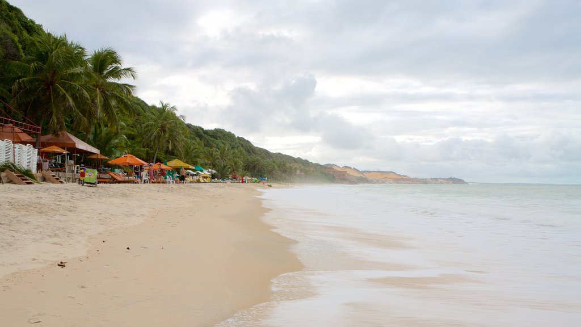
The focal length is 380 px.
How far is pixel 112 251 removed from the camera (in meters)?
5.54

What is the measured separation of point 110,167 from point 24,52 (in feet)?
35.5

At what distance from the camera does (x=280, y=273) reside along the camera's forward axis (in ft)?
17.8

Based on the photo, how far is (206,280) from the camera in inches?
181

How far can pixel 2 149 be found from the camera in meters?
13.7

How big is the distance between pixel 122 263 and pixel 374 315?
3.28m

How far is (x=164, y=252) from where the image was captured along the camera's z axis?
588 cm

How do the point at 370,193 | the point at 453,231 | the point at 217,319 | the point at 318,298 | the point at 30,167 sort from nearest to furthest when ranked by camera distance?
1. the point at 217,319
2. the point at 318,298
3. the point at 453,231
4. the point at 30,167
5. the point at 370,193

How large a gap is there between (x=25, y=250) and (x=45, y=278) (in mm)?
1243

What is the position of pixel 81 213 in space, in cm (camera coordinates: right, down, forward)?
(-457, 109, 823)

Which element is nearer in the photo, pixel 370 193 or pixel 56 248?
pixel 56 248

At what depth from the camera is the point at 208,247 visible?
22.1 ft

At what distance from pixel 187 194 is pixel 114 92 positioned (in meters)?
9.33

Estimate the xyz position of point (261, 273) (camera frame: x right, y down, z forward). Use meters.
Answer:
(-0.40, 1.55, 5.30)

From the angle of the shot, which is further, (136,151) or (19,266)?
(136,151)

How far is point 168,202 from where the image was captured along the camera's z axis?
15422mm

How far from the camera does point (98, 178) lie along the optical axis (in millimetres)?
22125

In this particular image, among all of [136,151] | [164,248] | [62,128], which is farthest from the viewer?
[136,151]

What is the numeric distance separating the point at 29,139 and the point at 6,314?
1965 centimetres

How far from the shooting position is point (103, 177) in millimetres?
22703

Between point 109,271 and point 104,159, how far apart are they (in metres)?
29.8

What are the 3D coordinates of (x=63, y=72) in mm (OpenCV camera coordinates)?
(-12065, -4847, 20047)

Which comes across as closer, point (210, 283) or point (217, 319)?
point (217, 319)
